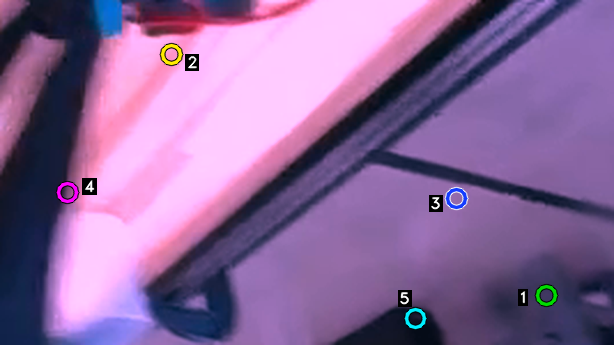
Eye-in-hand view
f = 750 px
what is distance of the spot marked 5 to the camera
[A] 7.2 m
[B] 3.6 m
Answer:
B
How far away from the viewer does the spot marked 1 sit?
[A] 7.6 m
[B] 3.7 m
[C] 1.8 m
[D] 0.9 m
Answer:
B
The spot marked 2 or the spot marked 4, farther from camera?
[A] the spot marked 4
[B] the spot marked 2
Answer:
B
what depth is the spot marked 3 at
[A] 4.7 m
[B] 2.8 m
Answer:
B
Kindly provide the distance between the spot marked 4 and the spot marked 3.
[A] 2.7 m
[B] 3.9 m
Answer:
A
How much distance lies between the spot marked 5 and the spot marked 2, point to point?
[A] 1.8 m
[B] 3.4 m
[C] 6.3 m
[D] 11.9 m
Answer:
B
